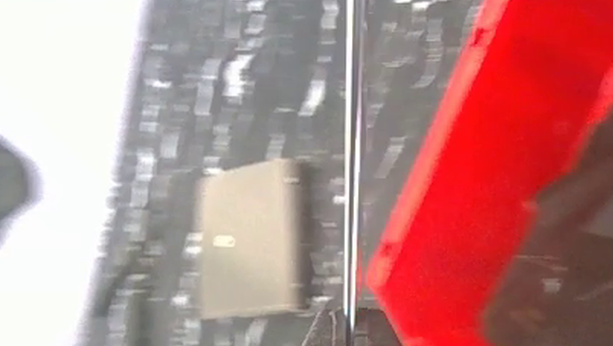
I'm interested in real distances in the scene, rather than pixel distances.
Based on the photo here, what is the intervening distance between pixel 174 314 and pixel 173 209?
0.335 ft

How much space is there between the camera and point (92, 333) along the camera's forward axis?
30.39 inches

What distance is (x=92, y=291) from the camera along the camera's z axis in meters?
0.796

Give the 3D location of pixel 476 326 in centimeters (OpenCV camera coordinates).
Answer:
(7.7, 7.0, 29.0)

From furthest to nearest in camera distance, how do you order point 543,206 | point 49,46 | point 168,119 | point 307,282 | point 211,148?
point 49,46 → point 168,119 → point 211,148 → point 307,282 → point 543,206

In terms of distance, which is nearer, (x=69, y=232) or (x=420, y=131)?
(x=420, y=131)

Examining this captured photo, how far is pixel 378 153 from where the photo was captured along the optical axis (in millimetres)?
404

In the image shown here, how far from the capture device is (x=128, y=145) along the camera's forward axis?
768 millimetres

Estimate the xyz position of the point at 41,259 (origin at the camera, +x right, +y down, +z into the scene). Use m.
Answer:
(-0.321, 0.108, 0.826)

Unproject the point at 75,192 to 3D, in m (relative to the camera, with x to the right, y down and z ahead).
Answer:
(-0.281, 0.027, 0.835)

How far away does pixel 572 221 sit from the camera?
0.260 metres

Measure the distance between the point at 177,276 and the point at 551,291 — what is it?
411 millimetres

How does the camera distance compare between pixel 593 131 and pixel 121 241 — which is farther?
pixel 121 241

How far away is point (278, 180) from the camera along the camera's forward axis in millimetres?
456

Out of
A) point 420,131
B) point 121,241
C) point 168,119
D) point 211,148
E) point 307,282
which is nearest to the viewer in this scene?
point 420,131

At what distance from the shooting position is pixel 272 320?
466 millimetres

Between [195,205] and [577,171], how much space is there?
392mm

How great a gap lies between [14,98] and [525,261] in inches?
26.51

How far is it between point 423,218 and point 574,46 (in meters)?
0.091

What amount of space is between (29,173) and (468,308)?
0.185 m

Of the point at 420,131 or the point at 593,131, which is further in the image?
the point at 420,131

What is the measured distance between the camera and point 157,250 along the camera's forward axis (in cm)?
65.1

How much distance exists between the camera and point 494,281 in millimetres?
288
